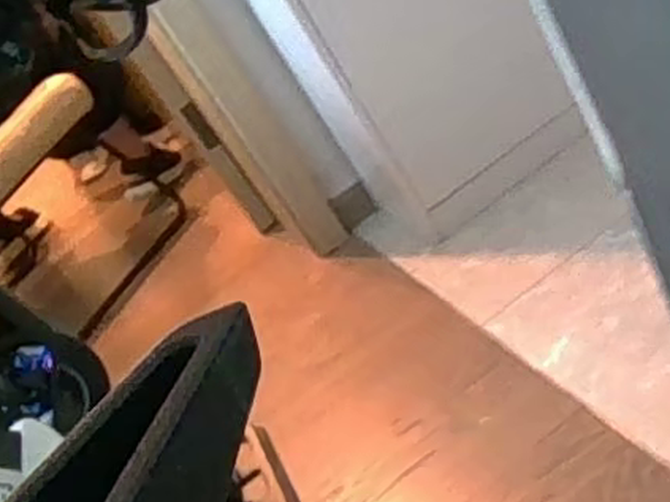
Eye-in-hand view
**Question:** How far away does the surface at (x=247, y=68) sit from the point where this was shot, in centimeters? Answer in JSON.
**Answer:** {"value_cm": 196}

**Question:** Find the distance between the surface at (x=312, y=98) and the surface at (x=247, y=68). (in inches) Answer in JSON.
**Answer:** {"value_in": 5}

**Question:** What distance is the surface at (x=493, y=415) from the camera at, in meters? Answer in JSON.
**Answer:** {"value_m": 1.34}

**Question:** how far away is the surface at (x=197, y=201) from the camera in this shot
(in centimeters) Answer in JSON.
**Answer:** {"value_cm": 270}

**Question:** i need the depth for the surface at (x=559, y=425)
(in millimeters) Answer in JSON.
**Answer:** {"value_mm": 1245}

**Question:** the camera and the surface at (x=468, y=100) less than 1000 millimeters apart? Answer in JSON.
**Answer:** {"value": false}

